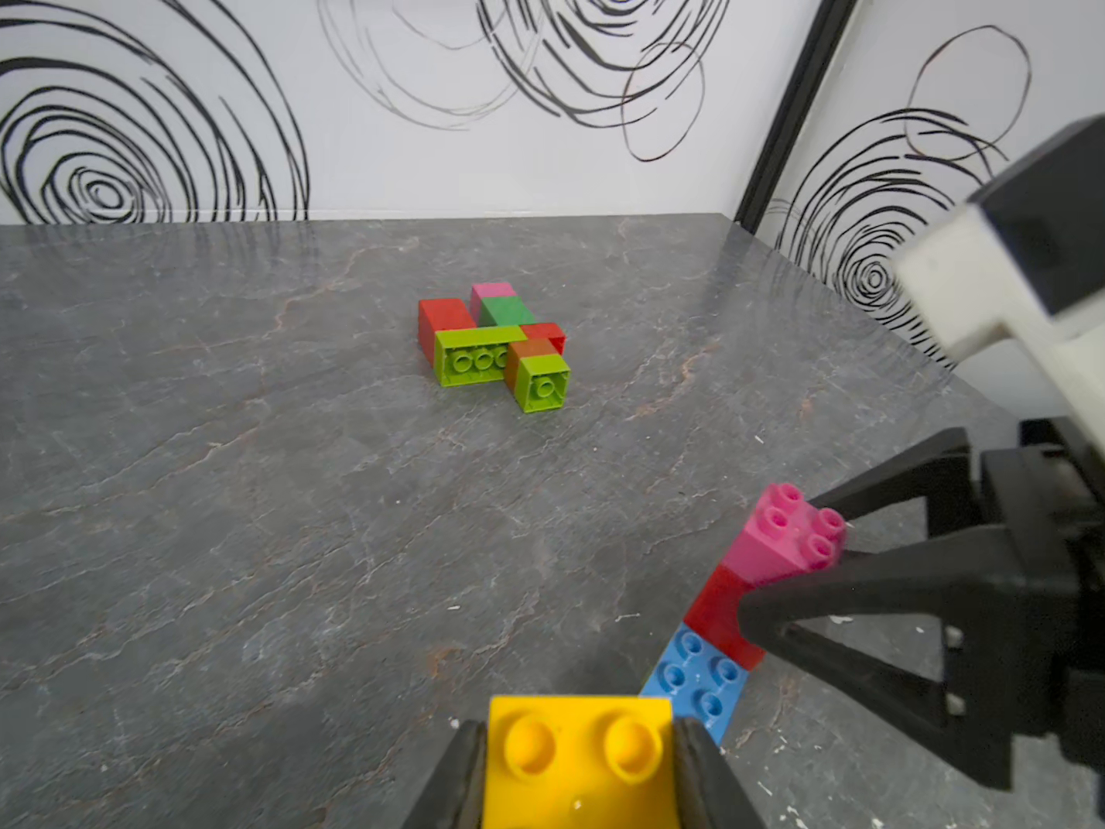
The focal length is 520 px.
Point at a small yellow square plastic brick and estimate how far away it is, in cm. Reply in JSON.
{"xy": [579, 827], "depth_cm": 8.2}
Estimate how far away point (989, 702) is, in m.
0.136
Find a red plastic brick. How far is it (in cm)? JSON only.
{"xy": [440, 314], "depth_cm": 37.9}
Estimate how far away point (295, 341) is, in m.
0.371
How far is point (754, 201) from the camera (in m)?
0.791
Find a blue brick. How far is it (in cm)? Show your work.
Pixel: (693, 675)
Opposite edges: (660, 658), (735, 705)
Size in pixels = √((735 - 660)² + (705 - 658)²) = 89 px
Physical size ≈ 3.1 cm
Distance from the camera = focal length · physical size / size in pixels = 520 · 3.1 / 89 = 18.1 cm
